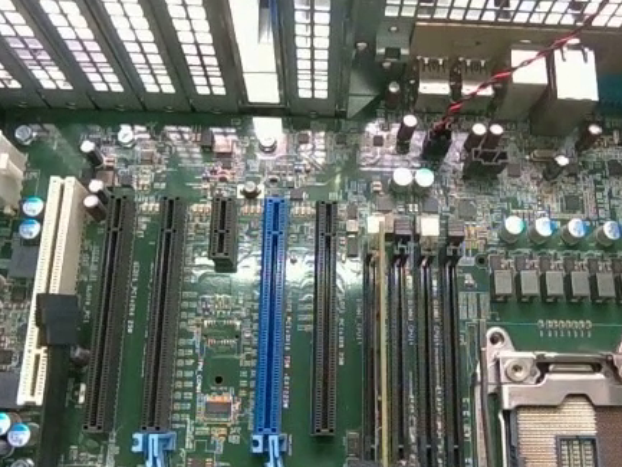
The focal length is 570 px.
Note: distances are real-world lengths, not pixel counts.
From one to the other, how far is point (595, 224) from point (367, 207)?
9.7 centimetres

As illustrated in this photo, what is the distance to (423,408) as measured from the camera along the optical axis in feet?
0.672

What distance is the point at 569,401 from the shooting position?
20.4 centimetres

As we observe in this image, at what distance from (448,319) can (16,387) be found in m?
0.163

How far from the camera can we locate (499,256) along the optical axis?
226 millimetres

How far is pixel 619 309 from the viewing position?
8.59 inches

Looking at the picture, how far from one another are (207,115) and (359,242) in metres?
0.085

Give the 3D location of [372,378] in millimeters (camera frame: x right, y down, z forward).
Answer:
(23, 55, 210)

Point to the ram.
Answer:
(387, 361)

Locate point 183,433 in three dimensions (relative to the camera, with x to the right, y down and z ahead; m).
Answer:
(-0.047, 0.073, 0.206)

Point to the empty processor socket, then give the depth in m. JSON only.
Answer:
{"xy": [579, 453], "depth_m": 0.198}

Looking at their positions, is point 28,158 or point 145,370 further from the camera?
point 28,158

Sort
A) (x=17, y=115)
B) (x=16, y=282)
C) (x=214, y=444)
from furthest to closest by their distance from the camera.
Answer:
(x=17, y=115), (x=16, y=282), (x=214, y=444)

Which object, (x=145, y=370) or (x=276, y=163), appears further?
(x=276, y=163)

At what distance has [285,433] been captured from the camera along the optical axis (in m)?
0.205

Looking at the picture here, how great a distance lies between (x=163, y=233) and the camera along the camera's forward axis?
0.749 ft

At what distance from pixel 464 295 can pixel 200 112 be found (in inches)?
5.31

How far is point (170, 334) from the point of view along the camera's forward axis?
21.7cm

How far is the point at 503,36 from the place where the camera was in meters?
0.223
